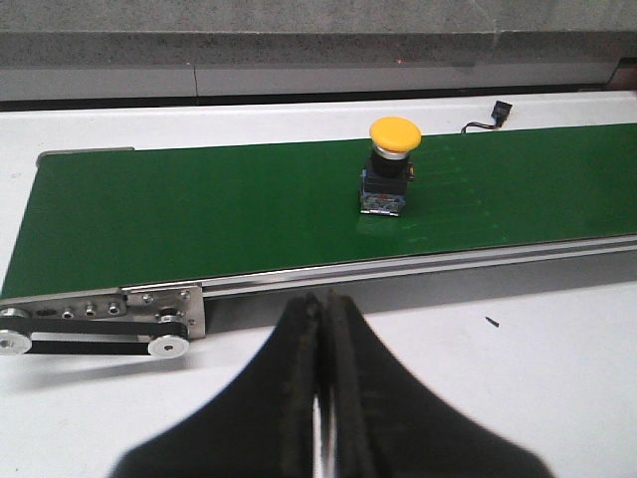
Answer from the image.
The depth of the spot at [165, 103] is 0.61 m.
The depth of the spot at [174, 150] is 0.44 m.
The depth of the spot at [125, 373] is 0.36 m.
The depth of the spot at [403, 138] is 0.35 m.
